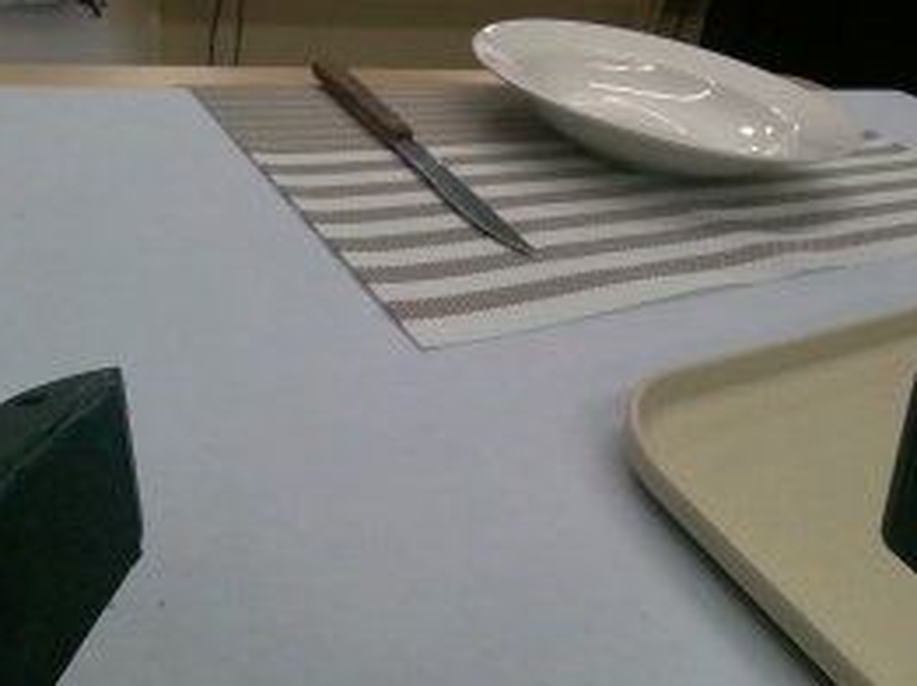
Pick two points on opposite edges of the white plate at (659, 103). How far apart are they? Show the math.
Actual size ≈ 18.8 cm
Opposite edges: (485, 62), (849, 153)
Size in the image = sqrt((849 - 485)^2 + (153 - 62)^2) = 375 px
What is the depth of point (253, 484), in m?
0.18
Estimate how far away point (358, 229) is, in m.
0.29
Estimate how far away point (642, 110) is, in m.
0.47
